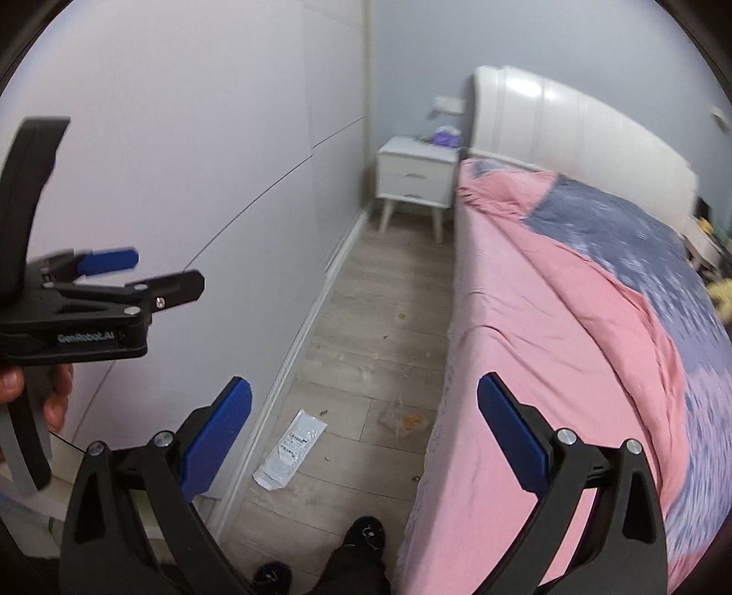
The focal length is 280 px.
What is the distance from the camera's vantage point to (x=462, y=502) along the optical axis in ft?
1.111

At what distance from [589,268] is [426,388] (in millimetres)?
742

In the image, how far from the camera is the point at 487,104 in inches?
43.65

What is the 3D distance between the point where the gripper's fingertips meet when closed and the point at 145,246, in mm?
444

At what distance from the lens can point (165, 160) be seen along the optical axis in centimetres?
34.0

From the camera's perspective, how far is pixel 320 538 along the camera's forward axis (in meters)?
0.620

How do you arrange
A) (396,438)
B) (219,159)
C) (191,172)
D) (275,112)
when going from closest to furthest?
(191,172) → (219,159) → (275,112) → (396,438)

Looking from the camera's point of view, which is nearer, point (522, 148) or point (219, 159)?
point (219, 159)

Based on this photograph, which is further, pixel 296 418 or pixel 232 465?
pixel 296 418

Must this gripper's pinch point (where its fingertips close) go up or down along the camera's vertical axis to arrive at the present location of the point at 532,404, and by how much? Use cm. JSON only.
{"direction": "down", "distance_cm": 16.0}

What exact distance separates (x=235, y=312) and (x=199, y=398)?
0.235m

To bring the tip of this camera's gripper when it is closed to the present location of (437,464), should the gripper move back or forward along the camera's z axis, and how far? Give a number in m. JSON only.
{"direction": "forward", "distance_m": 0.304}

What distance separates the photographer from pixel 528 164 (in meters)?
1.207

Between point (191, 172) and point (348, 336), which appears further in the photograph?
point (348, 336)

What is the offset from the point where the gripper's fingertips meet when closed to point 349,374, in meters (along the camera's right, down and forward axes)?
(-0.052, 0.231, 0.910)

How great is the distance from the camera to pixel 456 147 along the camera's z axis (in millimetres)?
1352

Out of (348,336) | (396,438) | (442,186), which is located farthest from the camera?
(442,186)

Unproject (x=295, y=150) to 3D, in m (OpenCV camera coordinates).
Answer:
(-0.209, -0.473, 0.761)

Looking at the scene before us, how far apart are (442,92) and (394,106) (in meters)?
0.304

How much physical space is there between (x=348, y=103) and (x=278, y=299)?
976 mm

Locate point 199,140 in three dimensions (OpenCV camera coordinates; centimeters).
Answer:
(-30.8, -30.5, 39.6)

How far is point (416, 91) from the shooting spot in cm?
125.2

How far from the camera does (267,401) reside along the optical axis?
0.868 m

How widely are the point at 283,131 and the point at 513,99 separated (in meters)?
1.243

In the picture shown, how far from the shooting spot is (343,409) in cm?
93.7

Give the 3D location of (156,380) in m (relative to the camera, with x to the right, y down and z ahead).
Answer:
(-0.410, 0.152, 0.431)

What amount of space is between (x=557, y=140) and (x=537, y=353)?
1341 millimetres
